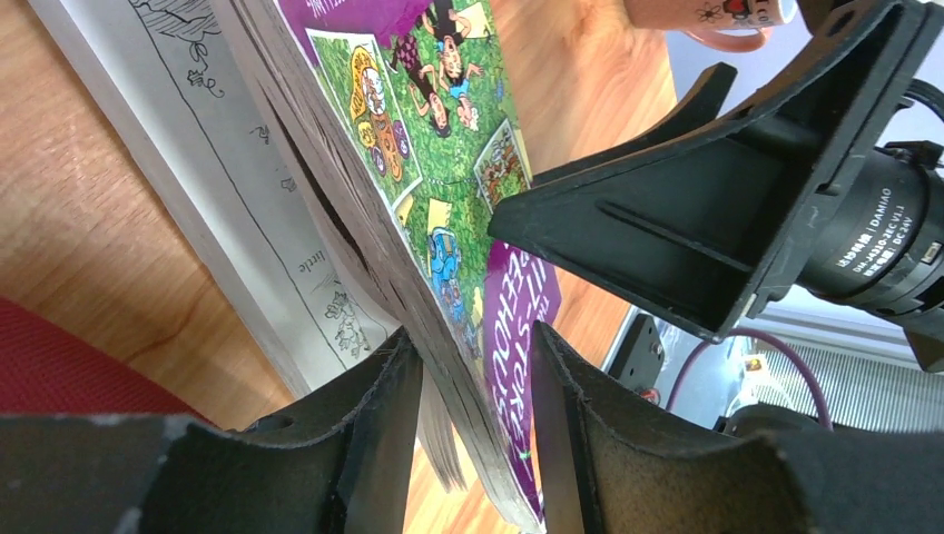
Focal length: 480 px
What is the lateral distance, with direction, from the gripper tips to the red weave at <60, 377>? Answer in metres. Left 0.087 metres.
